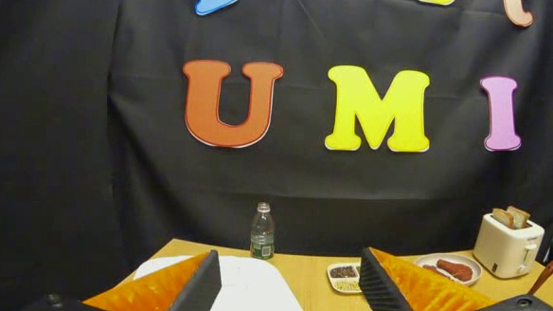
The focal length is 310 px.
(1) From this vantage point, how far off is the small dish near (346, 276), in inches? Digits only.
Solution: 27.0
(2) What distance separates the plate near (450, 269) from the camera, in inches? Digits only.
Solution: 25.5
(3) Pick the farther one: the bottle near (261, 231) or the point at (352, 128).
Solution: point at (352, 128)
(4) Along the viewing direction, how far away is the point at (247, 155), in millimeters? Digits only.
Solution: 902
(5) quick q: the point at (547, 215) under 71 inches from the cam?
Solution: Yes
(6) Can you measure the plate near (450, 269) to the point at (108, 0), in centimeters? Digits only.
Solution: 135.5
